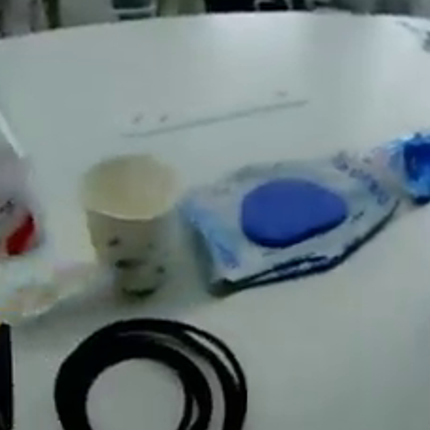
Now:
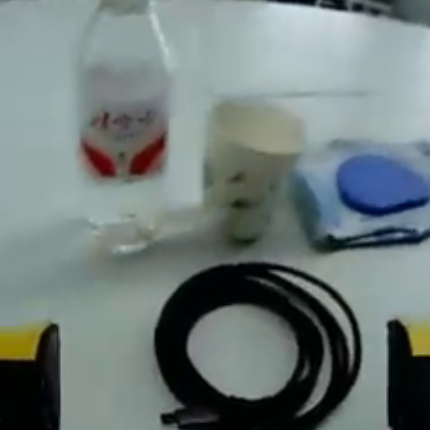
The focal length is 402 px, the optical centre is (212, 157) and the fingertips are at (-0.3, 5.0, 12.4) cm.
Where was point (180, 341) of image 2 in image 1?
[80, 398]
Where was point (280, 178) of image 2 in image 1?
[161, 233]
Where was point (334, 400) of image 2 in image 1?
out of view
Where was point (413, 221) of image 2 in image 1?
[324, 247]
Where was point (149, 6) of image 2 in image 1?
out of view
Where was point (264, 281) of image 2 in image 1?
[156, 335]
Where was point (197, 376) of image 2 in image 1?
out of view
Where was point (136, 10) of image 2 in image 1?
out of view
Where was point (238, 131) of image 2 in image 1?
[107, 196]
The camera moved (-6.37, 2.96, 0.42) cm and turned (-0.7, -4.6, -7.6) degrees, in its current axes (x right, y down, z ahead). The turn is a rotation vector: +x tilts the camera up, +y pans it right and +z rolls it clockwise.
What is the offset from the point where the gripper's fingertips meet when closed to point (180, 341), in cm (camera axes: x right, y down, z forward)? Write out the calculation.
Match in image 1: (80, 398)
Lens distortion: too large to triangulate
Depth ~ 19.4 cm
Right of the camera ~ -1.7 cm
Down from the camera ~ 9.7 cm
Offset = (right, down, depth) - fingertips = (-1.7, 9.7, 19.4) - (-0.3, 5.0, 12.4) = (-1.4, 4.7, 7.0) cm
Between the fingers? no
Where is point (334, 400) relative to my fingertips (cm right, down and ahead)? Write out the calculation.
Match in image 1: out of view, so can't triangulate
Depth ~ 17.1 cm
Right of the camera ~ 6.3 cm
Down from the camera ~ 12.4 cm
Offset = (right, down, depth) - fingertips = (6.3, 12.4, 17.1) - (-0.3, 5.0, 12.4) = (6.6, 7.4, 4.7) cm
Between the fingers? no
